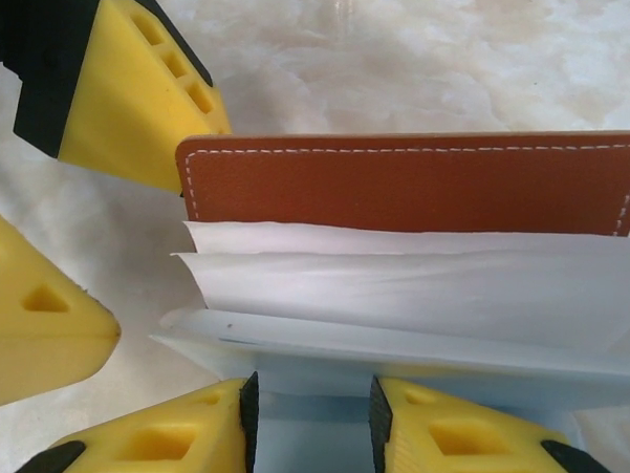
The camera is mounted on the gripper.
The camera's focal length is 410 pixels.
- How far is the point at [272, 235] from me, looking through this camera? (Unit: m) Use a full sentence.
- The point at [272, 235] lies at roughly 0.095m from the camera.
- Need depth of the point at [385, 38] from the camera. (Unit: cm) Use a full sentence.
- Looking through the camera, the point at [385, 38] is about 22.7cm away.
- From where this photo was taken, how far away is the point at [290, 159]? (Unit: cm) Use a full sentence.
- Relative to the camera, the point at [290, 159] sits at a depth of 9.1cm.
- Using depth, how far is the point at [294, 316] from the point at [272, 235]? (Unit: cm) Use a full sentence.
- The distance of the point at [294, 316] from the point at [272, 235] is about 1.9cm.
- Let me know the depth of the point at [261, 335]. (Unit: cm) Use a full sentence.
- The z-distance from the camera to the point at [261, 335] is 8.5cm.
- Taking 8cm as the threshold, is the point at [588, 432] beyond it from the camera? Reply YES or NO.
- YES.
